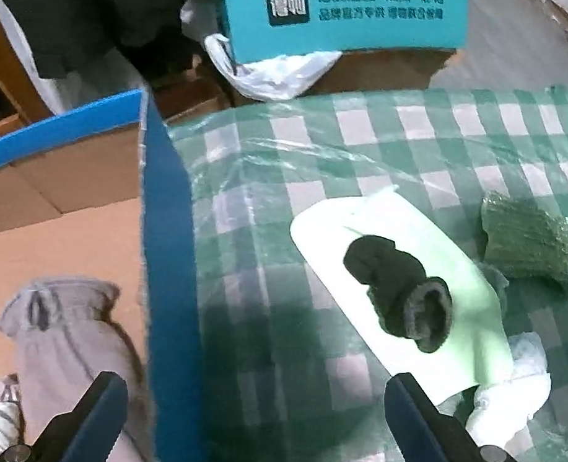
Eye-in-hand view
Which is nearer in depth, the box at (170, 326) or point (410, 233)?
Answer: box at (170, 326)
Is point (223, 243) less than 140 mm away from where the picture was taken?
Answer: Nope.
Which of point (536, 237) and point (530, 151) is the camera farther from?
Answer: point (530, 151)
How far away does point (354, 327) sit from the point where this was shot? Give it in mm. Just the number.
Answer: 251
